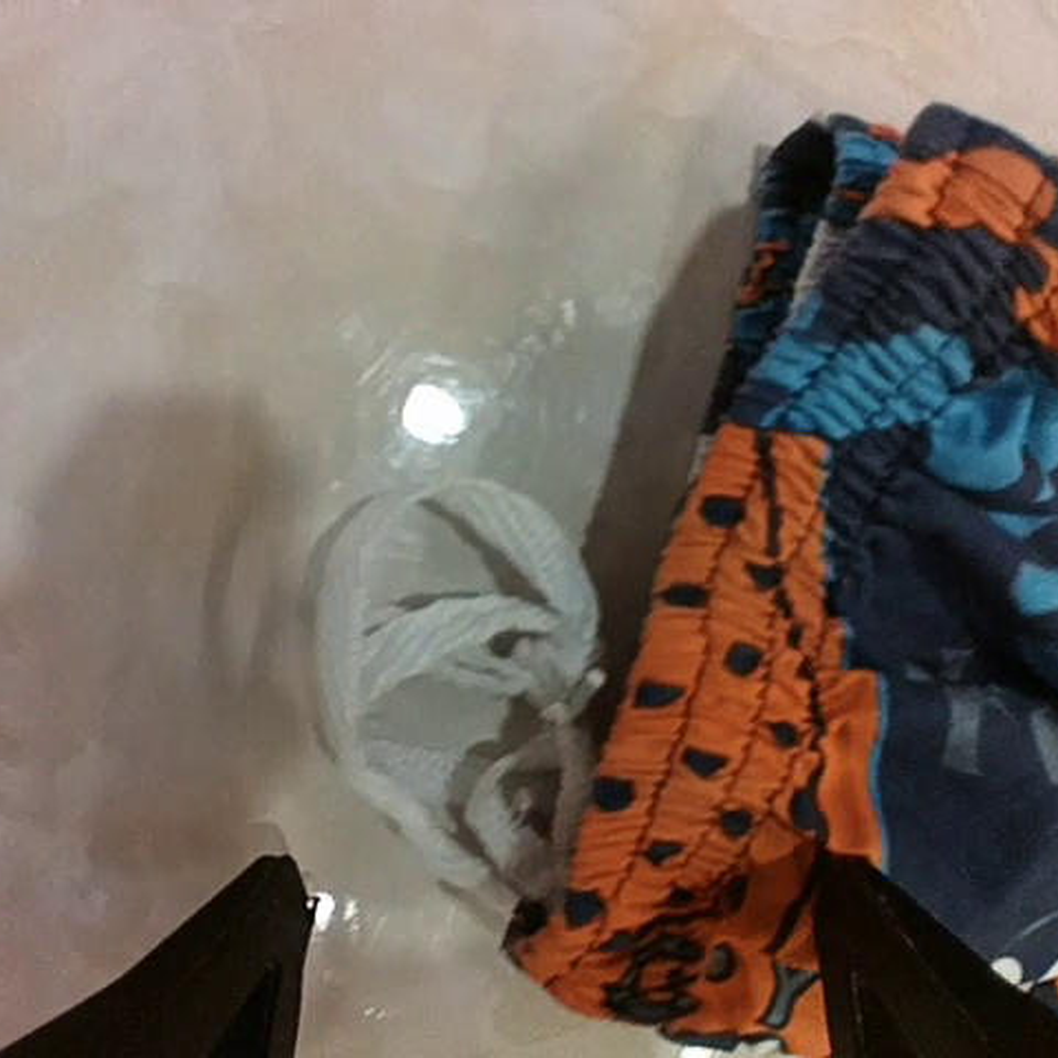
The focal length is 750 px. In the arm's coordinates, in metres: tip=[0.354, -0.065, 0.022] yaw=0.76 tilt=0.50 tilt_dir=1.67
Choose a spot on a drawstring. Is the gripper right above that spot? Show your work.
Drawstring: pixel (503, 649)
Spot straight below the gripper: (561, 905)
Error right in the picture ≈ -0.002 m
Error up in the picture ≈ 0.032 m
Picture right, in the arm's axes = (cos(yaw), sin(yaw)) = (cos(0.76), sin(0.76)) = (0.725, 0.689)
Picture up, in the arm's axes = (-sin(yaw), cos(yaw)) = (-0.689, 0.725)
Move = error right × picture right + error up × picture up = -0.002 × (0.725, 0.689) + 0.032 × (-0.689, 0.725) = (-0.023, 0.022) m
Goal = tip + move = (0.354, -0.065) + (-0.023, 0.022) = (0.331, -0.043) m
Distance to move = √((-0.023)² + 0.022²) = 0.032 m
Lined up (within 0.02 m)? 0.032 ≥ 0.02, so no
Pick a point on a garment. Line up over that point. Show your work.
Garment: pixel (957, 644)
Spot straight below the gripper: (561, 905)
Error right in the picture ≈ 0.055 m
Error up in the picture ≈ 0.035 m
Picture right, in the arm's axes = (cos(yaw), sin(yaw)) = (cos(0.76), sin(0.76)) = (0.725, 0.689)
Picture up, in the arm's axes = (-sin(yaw), cos(yaw)) = (-0.689, 0.725)
Move = error right × picture right + error up × picture up = 0.055 × (0.725, 0.689) + 0.035 × (-0.689, 0.725) = (0.016, 0.063) m
Goal = tip + move = (0.354, -0.065) + (0.016, 0.063) = (0.370, -0.002) m
Distance to move = √(0.016² + 0.063²) = 0.065 m
Lined up before the move (within 0.02 m)? 0.065 ≥ 0.02, so no
